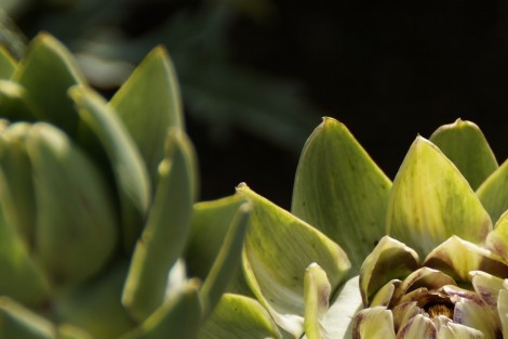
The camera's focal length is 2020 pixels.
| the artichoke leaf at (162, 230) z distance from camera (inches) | 14 |
